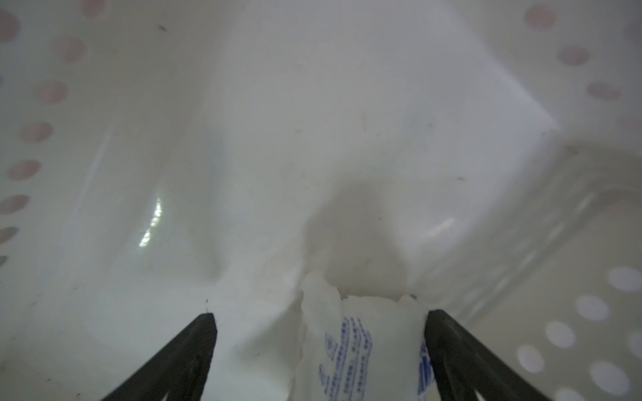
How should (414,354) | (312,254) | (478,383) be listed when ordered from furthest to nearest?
(312,254) > (414,354) > (478,383)

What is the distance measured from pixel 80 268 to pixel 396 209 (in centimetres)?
17.0

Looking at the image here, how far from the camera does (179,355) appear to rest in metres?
0.07

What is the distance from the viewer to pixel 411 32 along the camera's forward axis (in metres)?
0.09

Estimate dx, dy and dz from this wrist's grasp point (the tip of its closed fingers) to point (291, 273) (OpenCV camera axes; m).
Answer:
(-0.014, -0.013, 0.023)

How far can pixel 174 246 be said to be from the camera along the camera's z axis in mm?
118

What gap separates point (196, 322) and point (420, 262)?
0.10 meters

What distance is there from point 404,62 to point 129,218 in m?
0.15

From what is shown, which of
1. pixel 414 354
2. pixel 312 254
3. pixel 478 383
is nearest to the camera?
pixel 478 383

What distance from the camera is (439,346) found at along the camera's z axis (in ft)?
0.28

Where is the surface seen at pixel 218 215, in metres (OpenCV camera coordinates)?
(-0.050, 0.009, 0.112)

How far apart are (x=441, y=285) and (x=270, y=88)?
11.8 cm

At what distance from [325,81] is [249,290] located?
0.10 meters

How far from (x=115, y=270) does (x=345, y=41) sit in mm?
160

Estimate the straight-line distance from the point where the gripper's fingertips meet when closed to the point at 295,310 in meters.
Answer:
0.03

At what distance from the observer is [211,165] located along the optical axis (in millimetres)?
106

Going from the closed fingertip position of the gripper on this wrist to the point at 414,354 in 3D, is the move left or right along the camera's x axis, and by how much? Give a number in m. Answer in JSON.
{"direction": "right", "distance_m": 0.038}

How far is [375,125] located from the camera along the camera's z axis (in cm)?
9.6

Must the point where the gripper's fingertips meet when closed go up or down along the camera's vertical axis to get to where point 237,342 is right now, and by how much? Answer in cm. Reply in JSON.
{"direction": "down", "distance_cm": 2.9}

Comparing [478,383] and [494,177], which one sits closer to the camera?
[478,383]

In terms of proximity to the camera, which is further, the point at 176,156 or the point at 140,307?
the point at 140,307

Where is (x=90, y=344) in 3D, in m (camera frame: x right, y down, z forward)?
(-0.140, 0.085, 0.138)

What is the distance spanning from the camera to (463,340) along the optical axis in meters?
0.07

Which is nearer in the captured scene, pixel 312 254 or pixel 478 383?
pixel 478 383

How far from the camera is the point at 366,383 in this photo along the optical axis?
84 millimetres

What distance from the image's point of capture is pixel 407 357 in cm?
8.8

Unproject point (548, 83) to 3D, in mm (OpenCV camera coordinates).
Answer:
(88, -40, 86)
